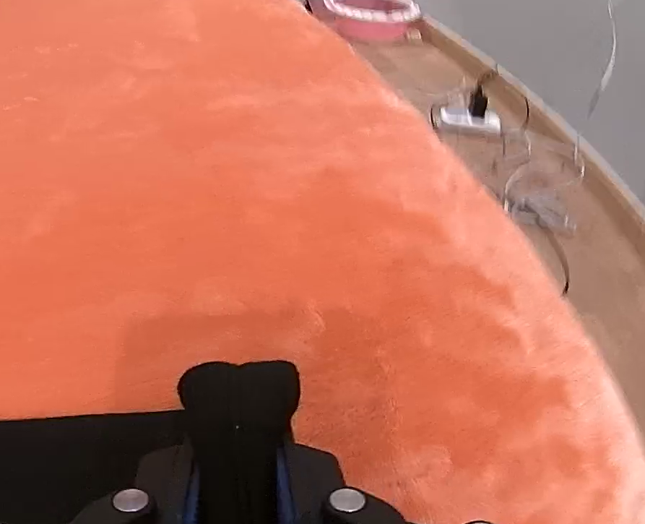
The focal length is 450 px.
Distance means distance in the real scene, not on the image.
- how far the point at 459,153 from the point at 253,227
- approximately 0.958 metres
- From the camera, how far is the point at 98,348?
- approximately 0.145 metres
- Give an estimate of the distance between the point at 219,431 and the point at 70,353.
- approximately 0.081 metres
